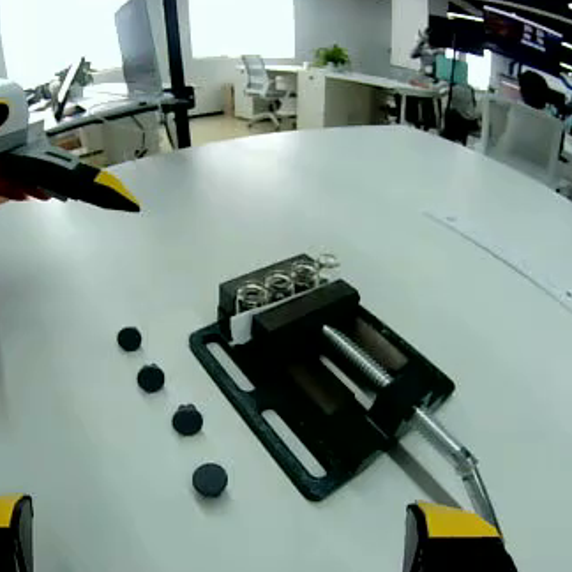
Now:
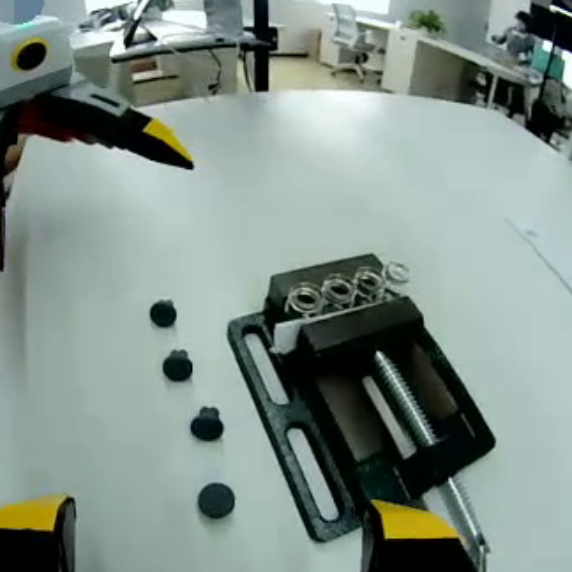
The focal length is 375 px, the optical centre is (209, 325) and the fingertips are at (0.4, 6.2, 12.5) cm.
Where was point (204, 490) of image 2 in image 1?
[197, 472]
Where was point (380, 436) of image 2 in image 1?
[344, 394]
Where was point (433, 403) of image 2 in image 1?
[385, 359]
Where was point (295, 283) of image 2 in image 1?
[241, 283]
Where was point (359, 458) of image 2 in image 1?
[329, 411]
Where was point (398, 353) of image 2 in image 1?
[343, 325]
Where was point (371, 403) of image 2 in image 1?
[329, 369]
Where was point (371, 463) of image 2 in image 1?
[342, 414]
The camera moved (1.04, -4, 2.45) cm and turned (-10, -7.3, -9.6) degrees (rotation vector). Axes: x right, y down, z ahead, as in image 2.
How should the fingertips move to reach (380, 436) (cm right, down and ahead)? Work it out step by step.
Same point in image 1: (344, 394)
Lens distortion: too large to triangulate
Estimated depth ≈ 17.9 cm
Right of the camera ≈ 9.1 cm
Down from the camera ≈ 5.9 cm
From the fingertips = (right, down, depth) − fingertips = (9.1, 5.9, 17.9) − (0.4, 6.2, 12.5) = (8.7, -0.3, 5.4) cm
Between the fingers? no
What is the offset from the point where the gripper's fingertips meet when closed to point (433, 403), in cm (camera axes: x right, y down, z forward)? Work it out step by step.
Same point in image 1: (385, 359)
Lens distortion: too large to triangulate
Estimated depth ≈ 18.8 cm
Right of the camera ≈ 13.1 cm
Down from the camera ≈ 4.6 cm
From the fingertips = (right, down, depth) − fingertips = (13.1, 4.6, 18.8) − (0.4, 6.2, 12.5) = (12.7, -1.6, 6.3) cm
Between the fingers? no
